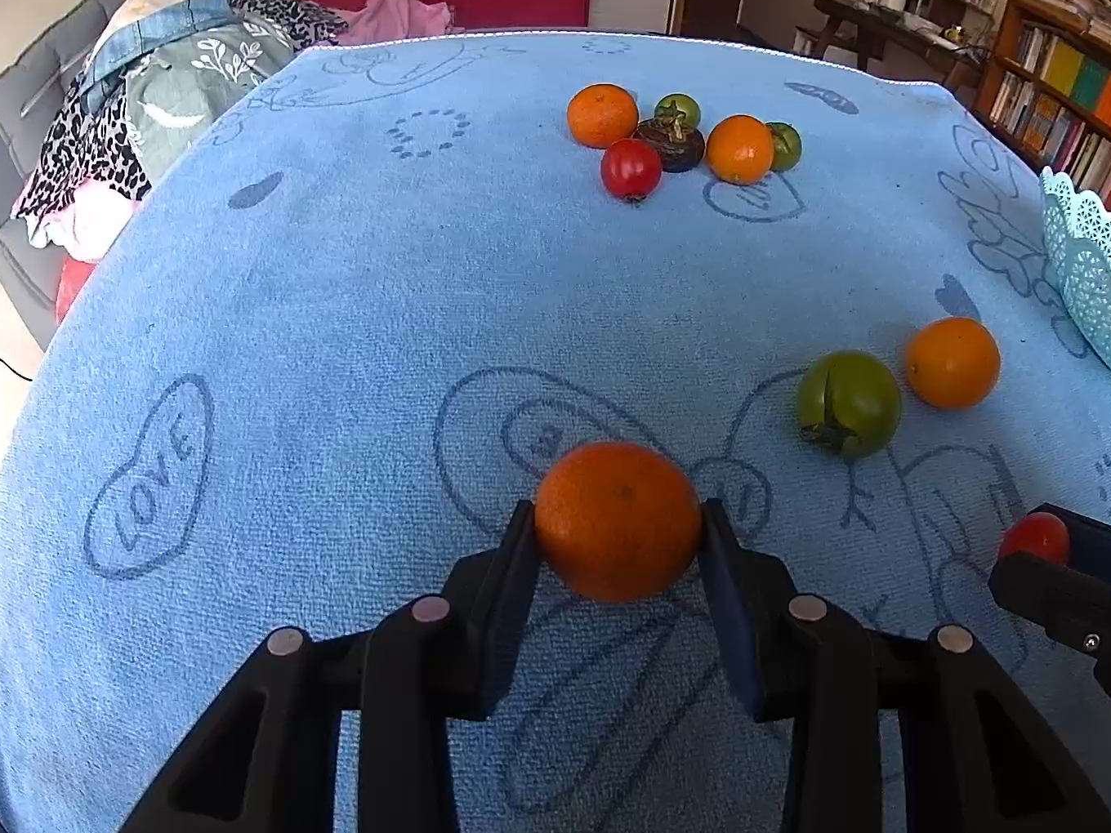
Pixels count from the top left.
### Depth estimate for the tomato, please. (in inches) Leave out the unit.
4.2

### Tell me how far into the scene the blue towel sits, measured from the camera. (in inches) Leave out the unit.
6.2

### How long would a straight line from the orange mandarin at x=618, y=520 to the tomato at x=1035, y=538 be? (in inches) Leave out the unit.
4.9

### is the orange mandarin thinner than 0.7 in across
No

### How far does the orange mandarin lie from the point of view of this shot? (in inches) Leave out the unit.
4.1

